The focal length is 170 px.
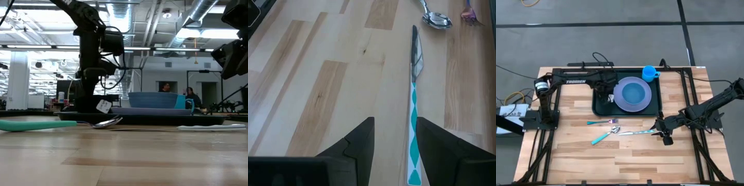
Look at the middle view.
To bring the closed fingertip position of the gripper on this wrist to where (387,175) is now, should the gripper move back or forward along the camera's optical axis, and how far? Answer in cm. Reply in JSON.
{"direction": "forward", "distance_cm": 6.9}

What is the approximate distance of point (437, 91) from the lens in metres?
0.215

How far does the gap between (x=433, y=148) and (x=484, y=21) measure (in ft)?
0.915

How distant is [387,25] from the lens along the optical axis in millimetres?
274

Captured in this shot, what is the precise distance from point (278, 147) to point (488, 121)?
0.253 meters

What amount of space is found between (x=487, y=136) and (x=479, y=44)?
138mm

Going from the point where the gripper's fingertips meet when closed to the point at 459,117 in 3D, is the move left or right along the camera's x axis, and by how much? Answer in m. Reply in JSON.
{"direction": "right", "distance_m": 0.091}

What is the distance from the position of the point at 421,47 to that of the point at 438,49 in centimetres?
2.4

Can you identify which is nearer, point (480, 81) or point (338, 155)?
point (338, 155)

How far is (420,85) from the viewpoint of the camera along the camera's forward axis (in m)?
0.220

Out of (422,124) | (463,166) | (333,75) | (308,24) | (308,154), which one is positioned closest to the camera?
(463,166)

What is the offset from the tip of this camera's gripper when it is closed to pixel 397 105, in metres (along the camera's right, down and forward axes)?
(0.017, -0.003, 0.103)

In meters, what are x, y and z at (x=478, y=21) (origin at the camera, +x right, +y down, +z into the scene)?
(0.172, -0.117, 0.263)

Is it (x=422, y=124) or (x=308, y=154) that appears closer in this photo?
(x=422, y=124)

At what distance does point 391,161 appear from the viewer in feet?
0.602

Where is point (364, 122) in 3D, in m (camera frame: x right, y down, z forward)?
(-0.004, 0.017, 0.097)

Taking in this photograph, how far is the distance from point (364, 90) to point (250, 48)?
201 mm

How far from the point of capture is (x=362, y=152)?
66mm

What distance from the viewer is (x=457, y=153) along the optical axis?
6.0cm

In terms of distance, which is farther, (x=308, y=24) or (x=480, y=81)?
(x=308, y=24)

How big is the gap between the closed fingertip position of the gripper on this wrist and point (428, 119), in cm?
10.7

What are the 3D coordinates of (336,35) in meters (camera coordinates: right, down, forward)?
(-0.056, -0.091, 0.272)

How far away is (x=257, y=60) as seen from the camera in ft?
0.862

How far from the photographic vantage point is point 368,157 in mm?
79

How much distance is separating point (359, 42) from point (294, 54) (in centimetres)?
10.1

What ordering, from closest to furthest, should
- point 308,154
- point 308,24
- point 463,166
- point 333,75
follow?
point 463,166
point 308,154
point 333,75
point 308,24

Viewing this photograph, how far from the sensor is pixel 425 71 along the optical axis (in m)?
0.230
